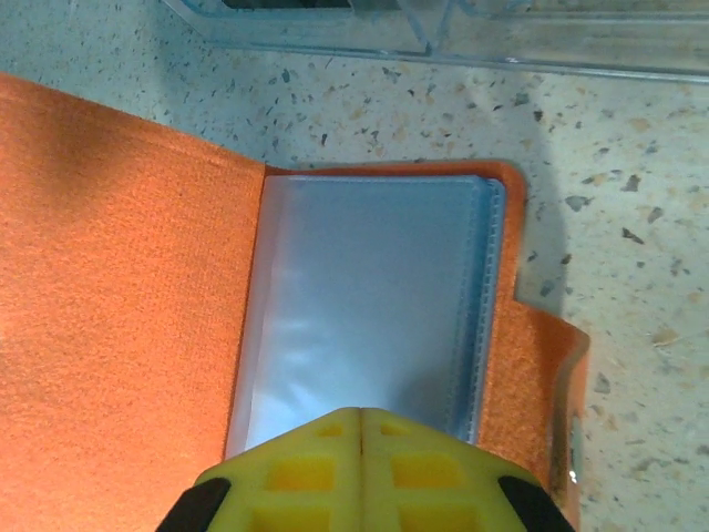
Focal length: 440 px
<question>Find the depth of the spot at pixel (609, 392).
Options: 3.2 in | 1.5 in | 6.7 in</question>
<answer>3.2 in</answer>
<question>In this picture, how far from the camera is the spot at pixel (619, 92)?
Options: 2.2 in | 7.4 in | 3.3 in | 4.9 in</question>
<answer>3.3 in</answer>
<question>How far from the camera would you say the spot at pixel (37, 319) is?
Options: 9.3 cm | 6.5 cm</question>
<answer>9.3 cm</answer>
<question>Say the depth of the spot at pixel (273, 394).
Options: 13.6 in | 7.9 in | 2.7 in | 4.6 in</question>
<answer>4.6 in</answer>
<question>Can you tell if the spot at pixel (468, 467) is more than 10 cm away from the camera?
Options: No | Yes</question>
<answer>No</answer>
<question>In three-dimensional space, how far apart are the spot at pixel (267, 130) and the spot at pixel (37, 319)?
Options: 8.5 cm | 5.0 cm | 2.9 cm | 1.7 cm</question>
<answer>8.5 cm</answer>
